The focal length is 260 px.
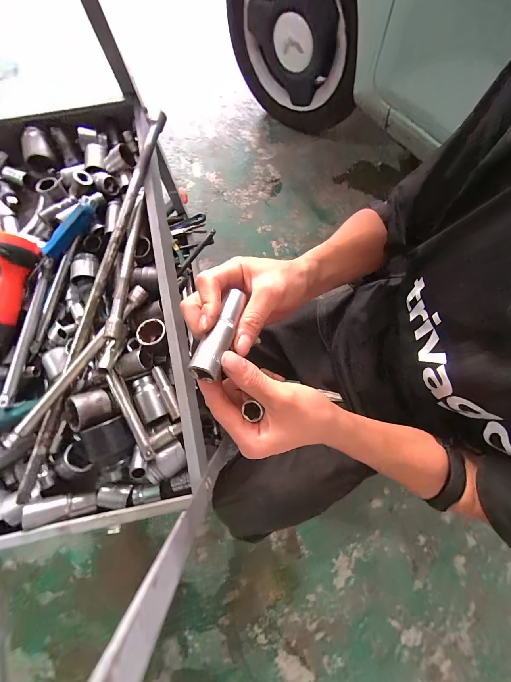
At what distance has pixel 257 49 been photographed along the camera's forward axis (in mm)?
805

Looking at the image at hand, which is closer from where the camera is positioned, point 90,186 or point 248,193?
point 90,186

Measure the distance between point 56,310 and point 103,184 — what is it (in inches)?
8.93

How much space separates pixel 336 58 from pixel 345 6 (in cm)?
11.2

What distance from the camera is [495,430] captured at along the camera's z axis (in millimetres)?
259

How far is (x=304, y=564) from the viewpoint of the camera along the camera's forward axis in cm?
73.2

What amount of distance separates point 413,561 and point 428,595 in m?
0.083

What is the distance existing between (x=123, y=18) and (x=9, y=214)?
509 mm

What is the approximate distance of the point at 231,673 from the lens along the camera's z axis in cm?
68.9

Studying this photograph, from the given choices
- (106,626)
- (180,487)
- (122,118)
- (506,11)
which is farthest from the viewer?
(106,626)

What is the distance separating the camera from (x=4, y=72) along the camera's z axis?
118.2 centimetres

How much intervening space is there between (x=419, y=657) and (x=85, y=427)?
3.421 ft

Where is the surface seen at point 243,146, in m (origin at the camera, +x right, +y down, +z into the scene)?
(-0.048, -0.750, 1.016)

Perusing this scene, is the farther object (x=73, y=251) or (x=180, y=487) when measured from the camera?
(x=73, y=251)

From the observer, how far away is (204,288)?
0.653 ft

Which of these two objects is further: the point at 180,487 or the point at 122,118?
the point at 122,118

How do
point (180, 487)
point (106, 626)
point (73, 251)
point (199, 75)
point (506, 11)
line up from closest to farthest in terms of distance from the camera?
point (180, 487) → point (73, 251) → point (506, 11) → point (106, 626) → point (199, 75)

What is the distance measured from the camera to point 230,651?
27.61 inches

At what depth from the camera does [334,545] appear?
74.3 centimetres

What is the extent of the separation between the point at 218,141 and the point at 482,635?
1763mm

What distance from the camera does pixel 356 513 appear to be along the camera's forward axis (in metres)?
0.764

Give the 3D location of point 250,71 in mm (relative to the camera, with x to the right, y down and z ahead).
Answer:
(-16, -879, 859)

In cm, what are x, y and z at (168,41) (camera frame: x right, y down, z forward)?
(-22.9, -78.3, 68.9)
